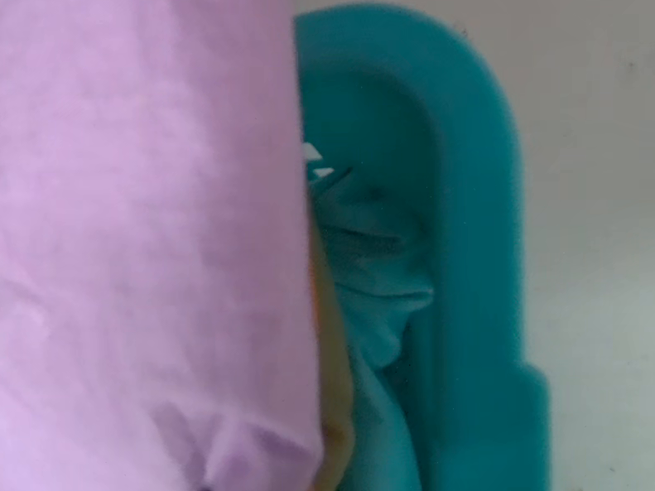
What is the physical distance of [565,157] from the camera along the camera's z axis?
0.652 ft

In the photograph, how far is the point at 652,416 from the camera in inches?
7.05

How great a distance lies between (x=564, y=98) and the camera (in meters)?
0.202

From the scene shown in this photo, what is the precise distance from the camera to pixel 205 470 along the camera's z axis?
3.48 inches

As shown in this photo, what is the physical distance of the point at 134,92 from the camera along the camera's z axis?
6.5 centimetres

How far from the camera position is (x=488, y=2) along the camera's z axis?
0.218 m

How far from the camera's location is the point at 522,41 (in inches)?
8.29
